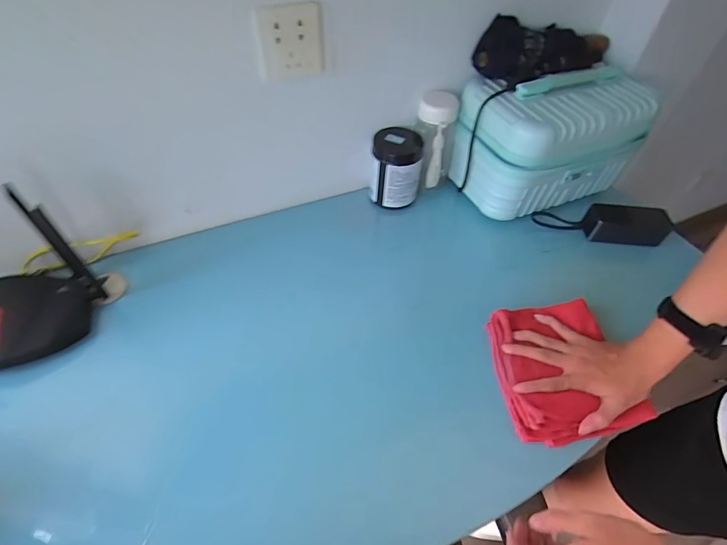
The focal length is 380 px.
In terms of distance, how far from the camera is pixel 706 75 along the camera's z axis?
76.2 cm

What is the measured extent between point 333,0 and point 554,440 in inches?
22.99

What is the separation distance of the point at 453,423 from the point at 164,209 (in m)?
0.676

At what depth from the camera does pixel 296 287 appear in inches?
28.73

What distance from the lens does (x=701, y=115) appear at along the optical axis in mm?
836

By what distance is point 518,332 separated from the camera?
53.6cm

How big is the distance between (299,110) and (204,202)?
0.758 feet

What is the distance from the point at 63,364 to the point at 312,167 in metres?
0.481

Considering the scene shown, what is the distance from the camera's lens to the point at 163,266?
630 mm

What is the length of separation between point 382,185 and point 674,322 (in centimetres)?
46.1

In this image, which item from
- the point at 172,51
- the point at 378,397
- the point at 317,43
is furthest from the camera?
the point at 378,397

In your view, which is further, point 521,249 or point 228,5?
point 521,249

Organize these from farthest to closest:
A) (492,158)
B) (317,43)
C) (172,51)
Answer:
(492,158) → (317,43) → (172,51)

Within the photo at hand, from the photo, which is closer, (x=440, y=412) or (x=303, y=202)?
(x=303, y=202)

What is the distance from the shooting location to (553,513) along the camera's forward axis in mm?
370

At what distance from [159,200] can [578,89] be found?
0.690 m

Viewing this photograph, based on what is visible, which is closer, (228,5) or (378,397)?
(228,5)

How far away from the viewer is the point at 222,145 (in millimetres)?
587

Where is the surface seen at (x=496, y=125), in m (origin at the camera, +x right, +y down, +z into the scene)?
(0.204, -0.226, 0.589)

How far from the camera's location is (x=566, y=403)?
1.554 feet

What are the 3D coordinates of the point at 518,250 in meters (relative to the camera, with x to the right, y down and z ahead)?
(0.281, -0.040, 0.697)

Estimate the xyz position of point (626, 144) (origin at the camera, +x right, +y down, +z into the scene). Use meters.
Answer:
(0.430, -0.209, 0.628)

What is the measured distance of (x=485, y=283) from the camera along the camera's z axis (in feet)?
2.397
